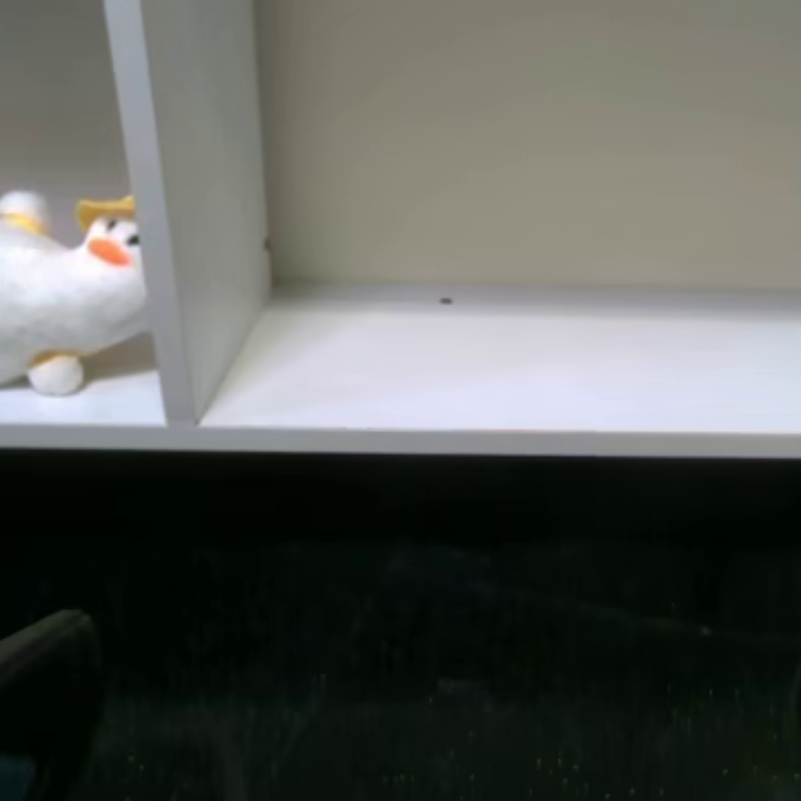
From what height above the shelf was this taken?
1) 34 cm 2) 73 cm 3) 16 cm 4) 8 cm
3
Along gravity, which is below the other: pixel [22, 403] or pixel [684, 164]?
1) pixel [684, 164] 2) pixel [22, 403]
2
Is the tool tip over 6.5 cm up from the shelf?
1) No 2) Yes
2
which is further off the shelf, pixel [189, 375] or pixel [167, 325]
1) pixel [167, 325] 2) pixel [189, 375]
1
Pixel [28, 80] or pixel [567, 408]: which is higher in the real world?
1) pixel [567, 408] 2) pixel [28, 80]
2
